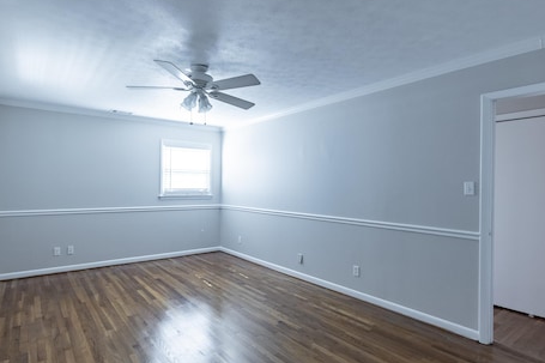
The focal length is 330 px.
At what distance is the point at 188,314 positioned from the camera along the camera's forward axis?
10.9 ft

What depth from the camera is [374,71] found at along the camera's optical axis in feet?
11.0

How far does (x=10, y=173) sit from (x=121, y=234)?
177 centimetres

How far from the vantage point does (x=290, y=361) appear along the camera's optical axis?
8.26ft

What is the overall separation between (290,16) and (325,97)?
7.02 ft

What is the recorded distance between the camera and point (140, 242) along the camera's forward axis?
5.38 meters

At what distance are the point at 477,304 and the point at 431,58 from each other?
2.22m

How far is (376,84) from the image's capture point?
3729mm

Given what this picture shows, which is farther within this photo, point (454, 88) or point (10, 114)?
point (10, 114)

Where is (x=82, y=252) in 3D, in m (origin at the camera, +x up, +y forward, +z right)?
(-1.08, 4.80, -2.93)

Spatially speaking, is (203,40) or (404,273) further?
(404,273)

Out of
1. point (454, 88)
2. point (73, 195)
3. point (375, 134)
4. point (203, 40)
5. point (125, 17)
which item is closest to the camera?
point (125, 17)

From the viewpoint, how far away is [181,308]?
11.4 ft

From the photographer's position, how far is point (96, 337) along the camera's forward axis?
9.04 ft

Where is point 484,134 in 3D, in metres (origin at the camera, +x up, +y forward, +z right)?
(0.41, 2.98, 1.83)

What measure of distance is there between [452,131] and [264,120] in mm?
2914

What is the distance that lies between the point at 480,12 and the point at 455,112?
1.08 meters

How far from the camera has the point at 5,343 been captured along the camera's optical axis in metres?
2.58

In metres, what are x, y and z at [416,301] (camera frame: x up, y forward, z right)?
(-1.21, 3.43, 1.44)

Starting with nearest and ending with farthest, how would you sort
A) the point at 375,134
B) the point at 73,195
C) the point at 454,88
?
the point at 454,88, the point at 375,134, the point at 73,195

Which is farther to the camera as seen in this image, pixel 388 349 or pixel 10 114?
pixel 10 114

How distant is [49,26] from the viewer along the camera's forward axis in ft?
7.36

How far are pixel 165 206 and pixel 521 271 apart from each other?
499 cm
